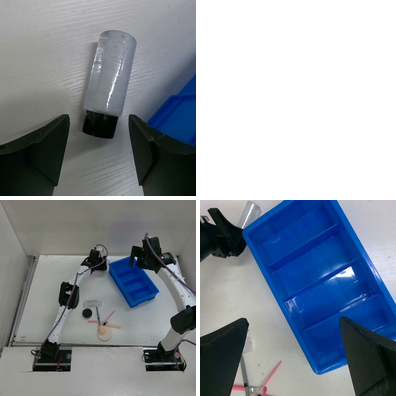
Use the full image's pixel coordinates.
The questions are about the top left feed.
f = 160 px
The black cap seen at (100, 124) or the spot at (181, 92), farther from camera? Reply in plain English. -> The spot at (181, 92) is more distant.
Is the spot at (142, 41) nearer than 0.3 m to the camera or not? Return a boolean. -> true
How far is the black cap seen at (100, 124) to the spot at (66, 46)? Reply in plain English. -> It comes to 0.080 m.
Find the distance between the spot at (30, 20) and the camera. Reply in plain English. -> 0.145 m.
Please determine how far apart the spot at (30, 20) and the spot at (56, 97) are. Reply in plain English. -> The distance is about 0.073 m.
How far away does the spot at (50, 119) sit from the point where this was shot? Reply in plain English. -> 0.147 m or so.
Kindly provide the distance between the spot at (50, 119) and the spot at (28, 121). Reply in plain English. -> Just about 0.019 m.
